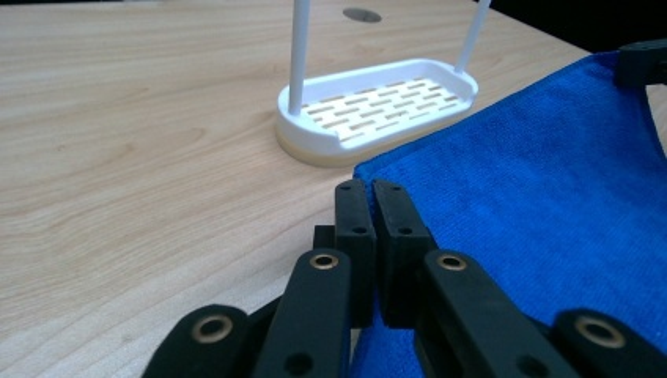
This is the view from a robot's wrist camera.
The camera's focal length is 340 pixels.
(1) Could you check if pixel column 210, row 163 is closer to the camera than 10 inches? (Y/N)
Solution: Y
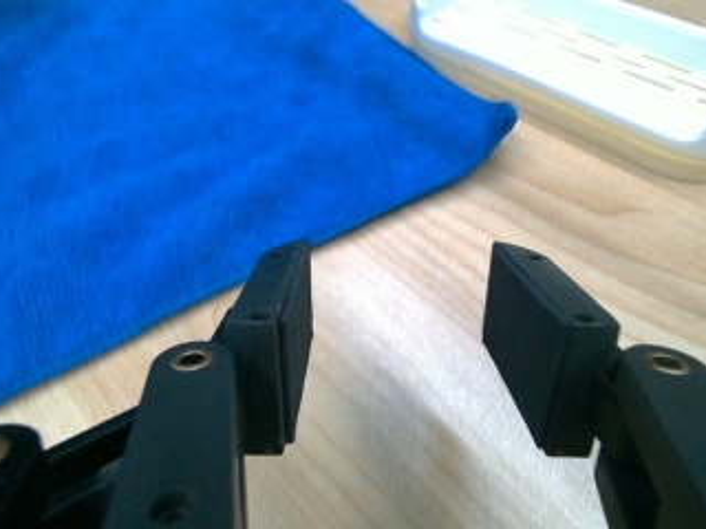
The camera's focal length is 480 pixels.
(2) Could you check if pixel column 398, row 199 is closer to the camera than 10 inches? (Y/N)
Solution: Y
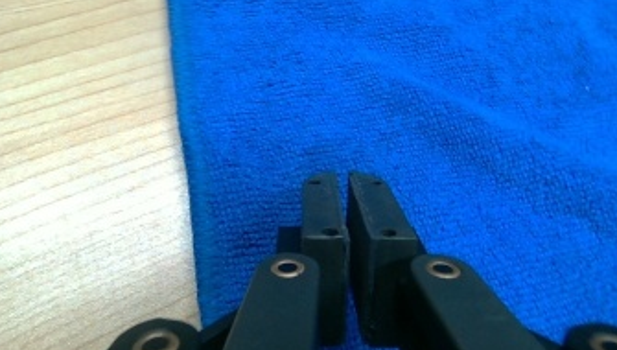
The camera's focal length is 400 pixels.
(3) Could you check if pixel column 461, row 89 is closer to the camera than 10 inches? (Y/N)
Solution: Y
